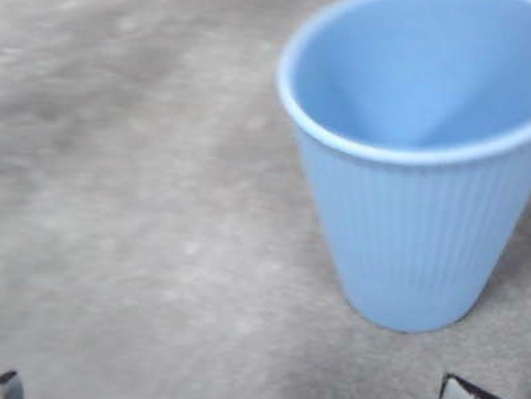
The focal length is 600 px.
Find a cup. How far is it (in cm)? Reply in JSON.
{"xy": [430, 91], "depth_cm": 20.9}
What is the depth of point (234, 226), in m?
0.294
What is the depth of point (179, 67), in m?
0.383
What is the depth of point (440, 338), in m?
0.236
